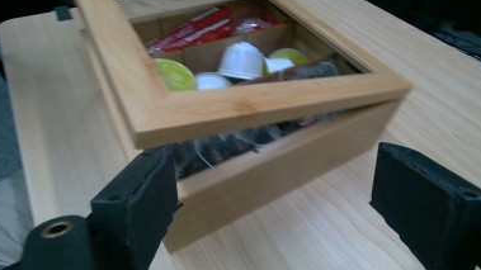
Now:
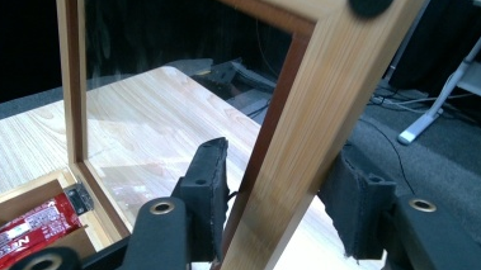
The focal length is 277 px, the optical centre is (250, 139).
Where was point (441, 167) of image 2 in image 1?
out of view
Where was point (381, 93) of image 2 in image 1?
[478, 52]
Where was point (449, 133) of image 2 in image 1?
out of view
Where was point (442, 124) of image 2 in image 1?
out of view
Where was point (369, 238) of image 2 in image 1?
on the gripper
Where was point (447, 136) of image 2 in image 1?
out of view
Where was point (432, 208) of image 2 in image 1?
on the gripper
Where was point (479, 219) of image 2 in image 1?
out of view
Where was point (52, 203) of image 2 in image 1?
[258, 17]
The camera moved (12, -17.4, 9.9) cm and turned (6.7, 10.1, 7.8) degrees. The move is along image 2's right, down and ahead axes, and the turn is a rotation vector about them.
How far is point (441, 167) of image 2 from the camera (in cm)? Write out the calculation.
Match in image 1: out of view, so can't triangulate
Estimated depth: about 136.5 cm
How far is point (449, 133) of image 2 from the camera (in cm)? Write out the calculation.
Match in image 1: out of view, so can't triangulate
Estimated depth: about 158.3 cm
